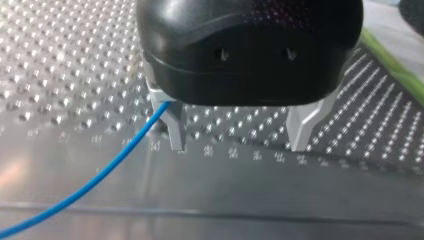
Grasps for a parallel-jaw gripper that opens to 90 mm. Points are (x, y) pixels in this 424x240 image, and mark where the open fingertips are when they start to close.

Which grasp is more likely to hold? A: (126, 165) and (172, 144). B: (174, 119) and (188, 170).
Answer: A

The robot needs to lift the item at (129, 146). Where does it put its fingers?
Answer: [[135, 121], [149, 175]]

